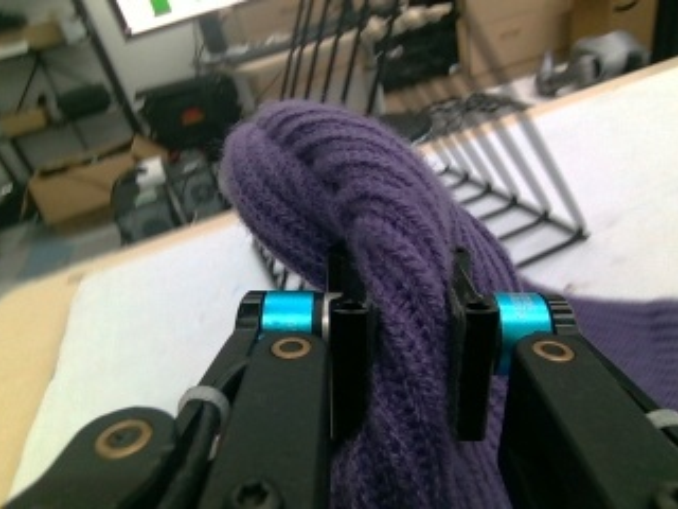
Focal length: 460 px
From the lens, the spot at pixel (176, 198) is about 1.60 meters away.
Relative to the camera, the spot at pixel (183, 238) sits at a depth of 0.44 meters.
The spot at pixel (566, 41) appears at a camera distance of 2.92 meters.
Between the spot at pixel (26, 317) and the spot at pixel (554, 30), the nearer to the camera turns out to be the spot at pixel (26, 317).
The range from the camera to the spot at pixel (113, 41) is 2.67 meters.
From the lens, the spot at pixel (58, 174) is about 2.28 meters away.
